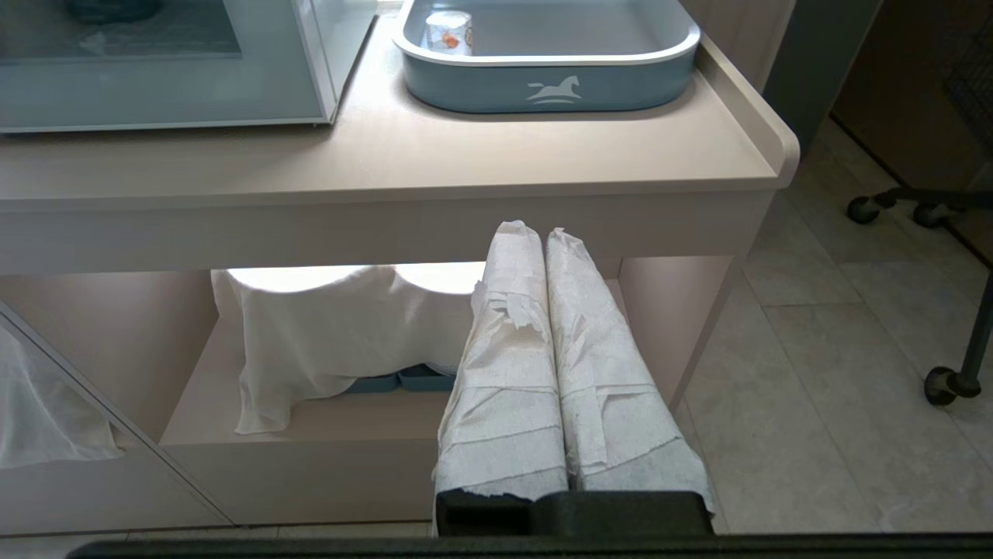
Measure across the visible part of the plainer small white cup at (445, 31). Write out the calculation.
True size: about 5.2 cm
Endpoints: (425, 30), (471, 34)
Size in pixels = sqrt((471 - 425)^2 + (34 - 30)^2) = 46 px
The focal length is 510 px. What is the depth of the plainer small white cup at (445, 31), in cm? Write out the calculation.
Distance from the camera = focal length * true size / size in pixels = 510 * 5.2 / 46 = 57.7 cm
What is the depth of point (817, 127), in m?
1.870
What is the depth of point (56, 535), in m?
1.071
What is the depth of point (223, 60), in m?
0.455
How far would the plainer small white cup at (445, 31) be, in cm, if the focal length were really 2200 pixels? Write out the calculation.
Distance from the camera = focal length * true size / size in pixels = 2200 * 5.2 / 46 = 248.7 cm
